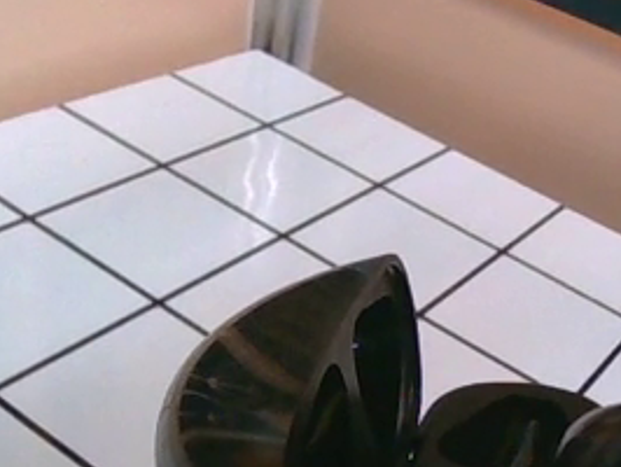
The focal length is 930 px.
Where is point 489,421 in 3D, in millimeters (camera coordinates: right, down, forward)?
(18, 19, 92)

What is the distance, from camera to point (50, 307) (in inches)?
18.99

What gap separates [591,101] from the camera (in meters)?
0.682

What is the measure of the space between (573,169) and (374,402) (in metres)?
0.652

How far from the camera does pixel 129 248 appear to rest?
53.5 centimetres

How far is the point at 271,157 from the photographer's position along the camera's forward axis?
64.5 centimetres

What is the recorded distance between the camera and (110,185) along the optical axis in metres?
0.586

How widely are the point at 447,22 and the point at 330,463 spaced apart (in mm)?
698

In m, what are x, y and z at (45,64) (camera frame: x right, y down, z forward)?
(-0.173, -0.111, 0.664)

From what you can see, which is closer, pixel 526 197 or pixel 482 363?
pixel 482 363

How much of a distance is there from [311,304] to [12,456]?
13.82 inches

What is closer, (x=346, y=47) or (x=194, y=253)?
(x=194, y=253)

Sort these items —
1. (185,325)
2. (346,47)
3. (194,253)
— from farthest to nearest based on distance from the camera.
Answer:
(346,47) → (194,253) → (185,325)

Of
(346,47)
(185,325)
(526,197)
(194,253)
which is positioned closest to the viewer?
(185,325)

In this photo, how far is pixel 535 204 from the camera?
0.650 meters

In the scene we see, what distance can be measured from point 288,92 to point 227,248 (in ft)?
0.743

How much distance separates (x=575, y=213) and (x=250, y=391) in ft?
2.007

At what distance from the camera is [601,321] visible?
21.25 inches

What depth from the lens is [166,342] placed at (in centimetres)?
47.2

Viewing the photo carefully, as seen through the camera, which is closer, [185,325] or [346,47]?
[185,325]

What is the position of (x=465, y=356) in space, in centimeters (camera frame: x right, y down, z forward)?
(8.4, 6.7, 49.4)

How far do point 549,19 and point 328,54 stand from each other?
0.693 ft

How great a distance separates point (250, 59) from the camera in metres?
0.778
